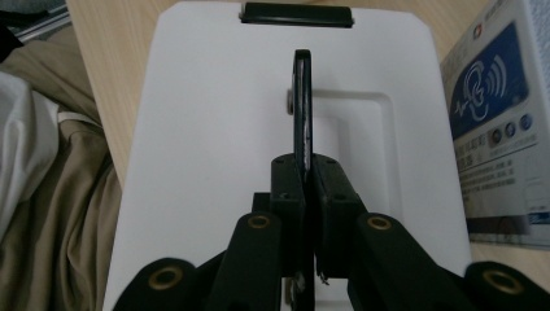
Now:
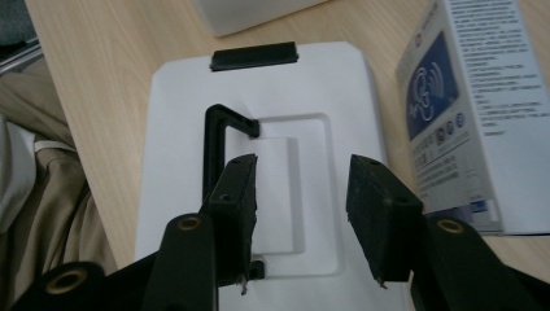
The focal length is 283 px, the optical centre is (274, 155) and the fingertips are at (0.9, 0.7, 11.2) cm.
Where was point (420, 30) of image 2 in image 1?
[482, 20]
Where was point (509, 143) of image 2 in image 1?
out of view
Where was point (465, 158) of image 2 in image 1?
[527, 164]
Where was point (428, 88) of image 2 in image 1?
[484, 85]
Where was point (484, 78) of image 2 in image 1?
out of view
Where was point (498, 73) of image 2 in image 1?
out of view
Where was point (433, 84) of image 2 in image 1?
[493, 81]
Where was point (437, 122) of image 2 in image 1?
[493, 122]
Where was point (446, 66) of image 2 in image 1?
[515, 61]
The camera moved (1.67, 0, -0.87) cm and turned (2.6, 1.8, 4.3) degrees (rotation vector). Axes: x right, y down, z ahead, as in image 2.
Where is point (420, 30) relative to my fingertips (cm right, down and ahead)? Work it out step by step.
Same point in image 1: (482, 20)
Lens distortion: small
With the camera's turn undone = (482, 20) rotated by (-2.6, -1.8, -4.3) degrees = (455, 24)
Shift in x = 455 − 420 = 35 px
Pixels from centre = 455 − 274 = 181 px
Depth = (focal length × move right − pixels from centre × move ahead) / shift = (283 × 1.67 − 181 × (-0.87)) / 35 = (472.61 − (-157.47)) / 35 = 630.08 / 35 = 18.0 cm
Right of the camera = (x − centre x) × depth / focal length = (420 − 274) × 18.0 / 283 = 9.3 cm
Down from the camera = (y − centre y) × depth / focal length = (30 − 155) × 18.0 / 283 = -8.0 cm
From the fingertips = (right, down, depth) − fingertips = (9.3, -8.0, 18.0) − (0.9, 0.7, 11.2) = (8.4, -8.7, 6.8) cm
If I closed now, would that point be between the fingertips? no
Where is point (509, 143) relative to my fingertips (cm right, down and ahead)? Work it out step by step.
Same point in image 1: out of view, so can't triangulate
Depth by eye ≈ 12.5 cm
Right of the camera = (x − centre x) × depth / focal length = (509 − 274) × 12.5 / 283 = 10.4 cm
Down from the camera = (y − centre y) × depth / focal length = (143 − 155) × 12.5 / 283 = -0.5 cm
From the fingertips = (right, down, depth) − fingertips = (10.4, -0.5, 12.5) − (0.9, 0.7, 11.2) = (9.5, -1.2, 1.3) cm
If I closed now, would that point be between the fingertips? no
